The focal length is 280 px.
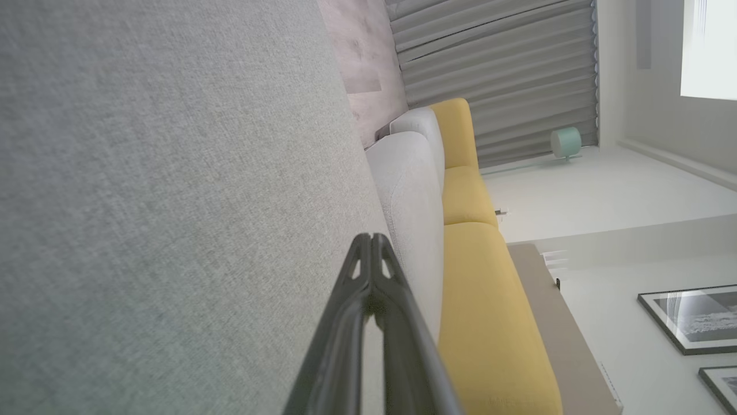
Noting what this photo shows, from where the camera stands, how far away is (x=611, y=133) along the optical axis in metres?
3.07

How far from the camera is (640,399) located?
1092 millimetres

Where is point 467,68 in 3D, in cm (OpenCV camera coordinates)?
(111.7, -171.6, 315.3)

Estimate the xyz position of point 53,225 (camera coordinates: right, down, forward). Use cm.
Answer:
(-9.9, 0.2, 8.3)

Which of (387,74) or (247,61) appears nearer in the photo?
(247,61)

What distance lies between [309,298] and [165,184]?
115 mm

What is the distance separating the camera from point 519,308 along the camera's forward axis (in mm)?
1022

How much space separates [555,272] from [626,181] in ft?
3.84

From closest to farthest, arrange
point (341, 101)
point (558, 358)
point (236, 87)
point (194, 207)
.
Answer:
point (194, 207) → point (236, 87) → point (341, 101) → point (558, 358)

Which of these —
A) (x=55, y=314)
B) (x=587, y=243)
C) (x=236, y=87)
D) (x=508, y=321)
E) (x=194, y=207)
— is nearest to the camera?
(x=55, y=314)

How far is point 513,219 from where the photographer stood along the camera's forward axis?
2.19 m

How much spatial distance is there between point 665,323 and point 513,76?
9.045ft

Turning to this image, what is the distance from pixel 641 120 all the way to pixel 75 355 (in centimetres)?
404.7

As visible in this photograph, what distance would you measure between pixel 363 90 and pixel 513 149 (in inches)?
97.75

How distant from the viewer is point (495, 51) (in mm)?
3022

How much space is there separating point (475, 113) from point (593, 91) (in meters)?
1.25

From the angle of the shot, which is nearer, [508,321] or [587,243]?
[508,321]

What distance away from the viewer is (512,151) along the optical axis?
343.8 centimetres

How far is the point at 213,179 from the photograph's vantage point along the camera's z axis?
141 mm

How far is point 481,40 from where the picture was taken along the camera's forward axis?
3007 mm

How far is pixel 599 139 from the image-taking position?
312.0 cm

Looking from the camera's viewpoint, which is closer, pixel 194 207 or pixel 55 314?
pixel 55 314

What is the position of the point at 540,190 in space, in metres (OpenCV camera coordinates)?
(1.570, -0.270, 2.539)
